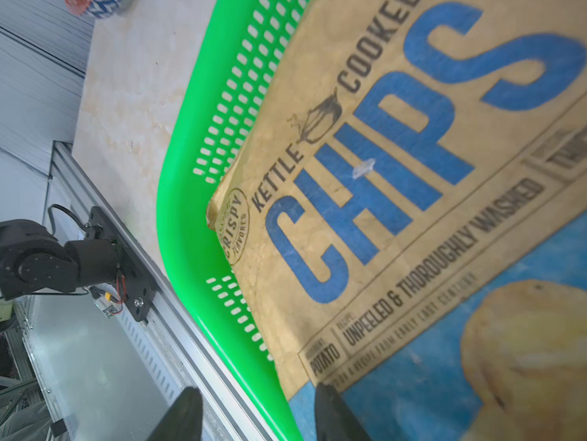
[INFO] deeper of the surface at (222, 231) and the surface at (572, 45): The surface at (222, 231).
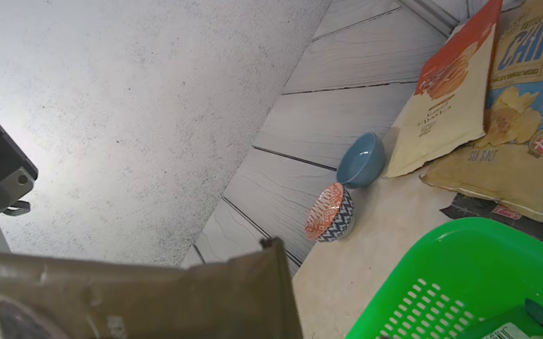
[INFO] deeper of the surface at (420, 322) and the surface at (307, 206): The surface at (307, 206).
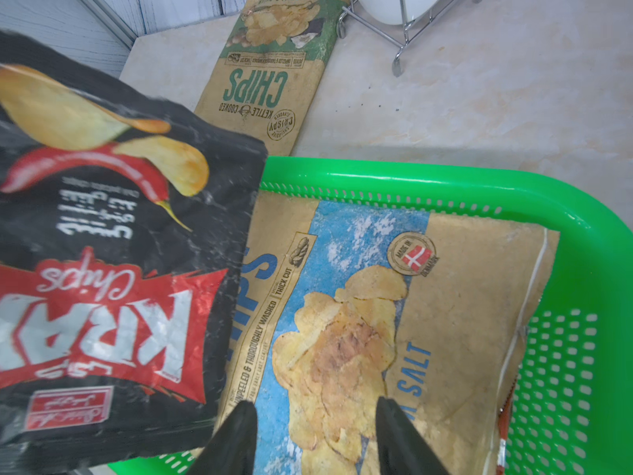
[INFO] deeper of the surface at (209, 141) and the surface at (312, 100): The surface at (312, 100).
